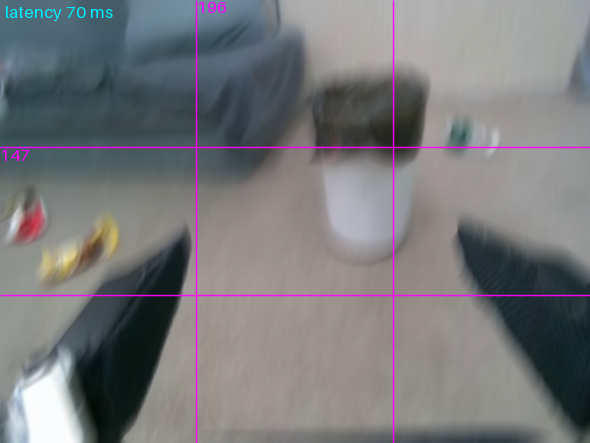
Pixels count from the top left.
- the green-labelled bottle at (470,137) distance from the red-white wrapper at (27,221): 58.3 inches
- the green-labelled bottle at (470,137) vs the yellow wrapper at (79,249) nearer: the yellow wrapper
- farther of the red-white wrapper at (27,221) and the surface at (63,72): the surface at (63,72)
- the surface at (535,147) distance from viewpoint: 39.1 inches
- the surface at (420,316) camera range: 21.5 inches
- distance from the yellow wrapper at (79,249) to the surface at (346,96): 29.7 inches
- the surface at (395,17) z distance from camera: 59.0 inches
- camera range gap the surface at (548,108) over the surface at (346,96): 17.4 inches
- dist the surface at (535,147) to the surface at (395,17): 31.6 inches
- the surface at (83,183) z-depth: 51.5 inches
